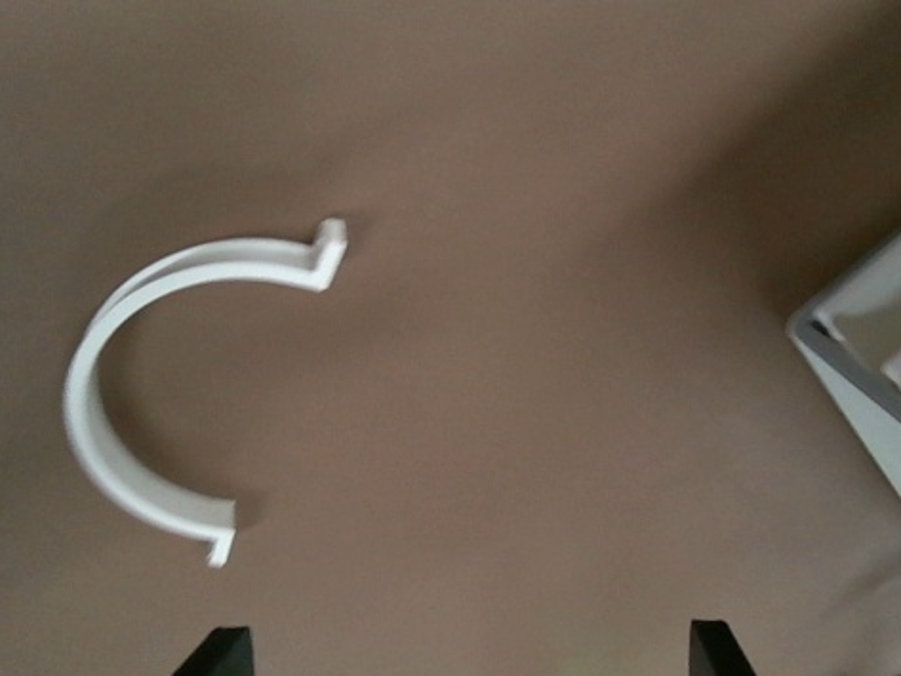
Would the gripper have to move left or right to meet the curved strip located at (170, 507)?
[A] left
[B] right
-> A
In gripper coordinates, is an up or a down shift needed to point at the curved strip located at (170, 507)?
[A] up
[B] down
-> B
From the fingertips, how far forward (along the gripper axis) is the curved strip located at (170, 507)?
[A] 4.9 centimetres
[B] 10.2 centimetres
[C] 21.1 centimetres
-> C
